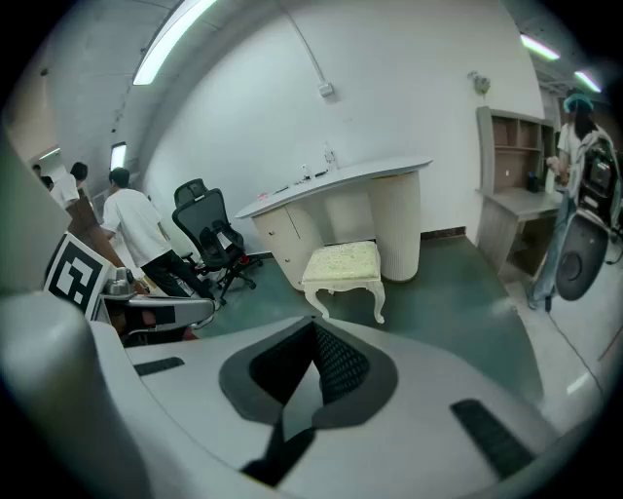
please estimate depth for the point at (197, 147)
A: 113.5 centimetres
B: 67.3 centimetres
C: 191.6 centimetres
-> A
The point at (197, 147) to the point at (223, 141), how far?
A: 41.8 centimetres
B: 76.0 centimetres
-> A
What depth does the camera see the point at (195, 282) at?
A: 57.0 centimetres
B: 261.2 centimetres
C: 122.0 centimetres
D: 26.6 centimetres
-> C
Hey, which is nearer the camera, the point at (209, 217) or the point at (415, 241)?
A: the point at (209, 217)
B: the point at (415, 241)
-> B
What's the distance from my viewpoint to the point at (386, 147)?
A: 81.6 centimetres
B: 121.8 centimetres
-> A
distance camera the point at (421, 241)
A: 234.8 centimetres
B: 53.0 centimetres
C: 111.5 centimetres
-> C
